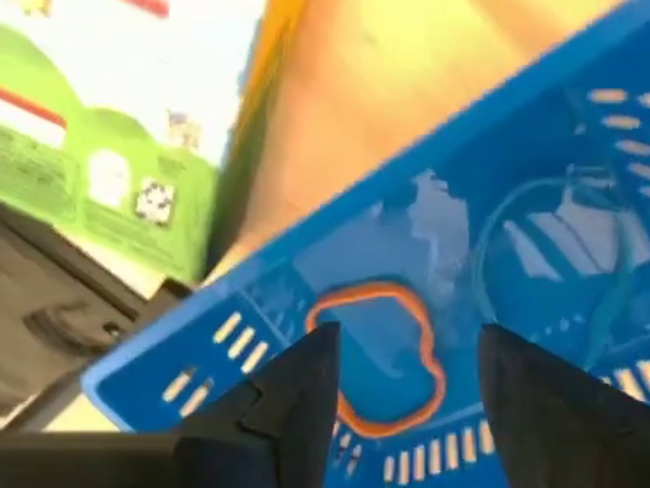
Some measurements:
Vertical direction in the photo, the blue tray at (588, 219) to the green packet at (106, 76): up.
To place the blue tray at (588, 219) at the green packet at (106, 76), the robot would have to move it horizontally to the left in the image.
